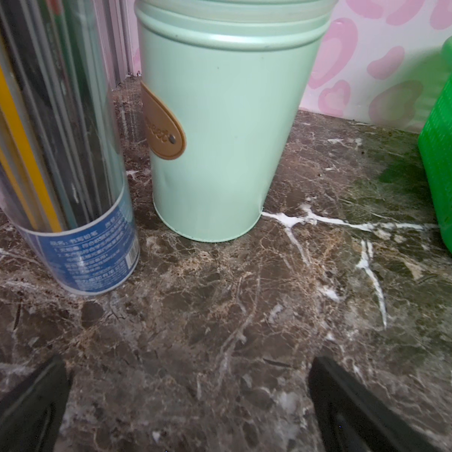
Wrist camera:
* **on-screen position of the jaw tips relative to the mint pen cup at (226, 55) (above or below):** below
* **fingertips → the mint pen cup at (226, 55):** 121 millimetres
